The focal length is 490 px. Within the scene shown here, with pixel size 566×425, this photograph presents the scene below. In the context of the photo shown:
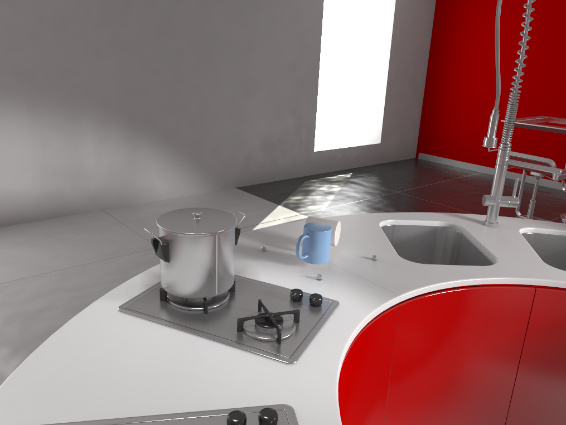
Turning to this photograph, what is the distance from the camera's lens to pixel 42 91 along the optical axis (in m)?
3.99

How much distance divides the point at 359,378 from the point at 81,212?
3832 millimetres

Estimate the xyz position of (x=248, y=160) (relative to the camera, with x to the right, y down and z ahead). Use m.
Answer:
(-0.38, -0.58, 5.55)

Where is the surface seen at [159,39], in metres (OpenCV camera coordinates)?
(-1.13, -1.57, 4.50)

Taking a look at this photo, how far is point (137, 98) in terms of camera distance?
14.8ft

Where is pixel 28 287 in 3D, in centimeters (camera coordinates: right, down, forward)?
(-159, 47, 309)

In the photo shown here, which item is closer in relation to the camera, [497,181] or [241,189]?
[497,181]

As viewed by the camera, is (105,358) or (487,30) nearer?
(105,358)

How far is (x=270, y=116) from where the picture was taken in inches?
220

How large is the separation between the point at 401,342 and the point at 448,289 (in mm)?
206

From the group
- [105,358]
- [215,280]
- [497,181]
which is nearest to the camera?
[105,358]

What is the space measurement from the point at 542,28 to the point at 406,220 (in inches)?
211

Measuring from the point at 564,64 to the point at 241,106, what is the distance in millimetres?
3866

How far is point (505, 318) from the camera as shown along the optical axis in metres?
1.47

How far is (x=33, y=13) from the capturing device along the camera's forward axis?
3.80 metres

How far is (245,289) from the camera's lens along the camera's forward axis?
1274mm

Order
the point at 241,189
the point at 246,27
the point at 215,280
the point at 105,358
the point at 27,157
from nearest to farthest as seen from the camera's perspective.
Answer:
the point at 105,358, the point at 215,280, the point at 27,157, the point at 246,27, the point at 241,189

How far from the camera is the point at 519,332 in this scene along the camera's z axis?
58.4 inches

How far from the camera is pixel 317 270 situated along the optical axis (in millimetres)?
1419

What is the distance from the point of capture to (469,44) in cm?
669

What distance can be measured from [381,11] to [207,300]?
20.8 ft

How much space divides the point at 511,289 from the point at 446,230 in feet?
1.58

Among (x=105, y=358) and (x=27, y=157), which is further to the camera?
(x=27, y=157)
